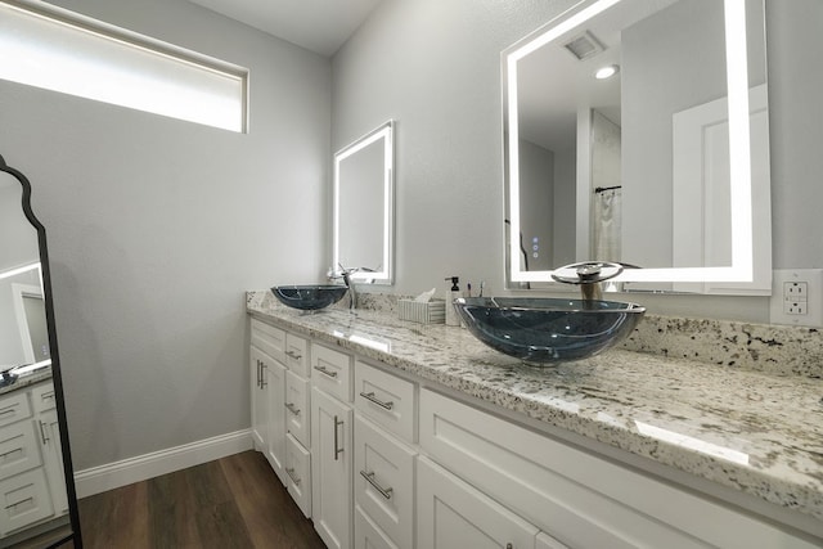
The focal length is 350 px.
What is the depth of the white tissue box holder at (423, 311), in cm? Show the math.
Edges: (397, 311), (444, 312)
True size ≈ 20.6 cm
Size in pixels = sqrt((444 - 397)^2 + (312 - 311)^2) = 47 px
Distance = focal length * true size / size in pixels = 350 * 20.6 / 47 = 153.4 cm
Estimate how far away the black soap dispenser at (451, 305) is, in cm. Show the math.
Edges: (454, 275), (452, 326)
True size ≈ 21.3 cm
Size in pixels = sqrt((454 - 452)^2 + (326 - 275)^2) = 51 px
Distance = focal length * true size / size in pixels = 350 * 21.3 / 51 = 146.2 cm
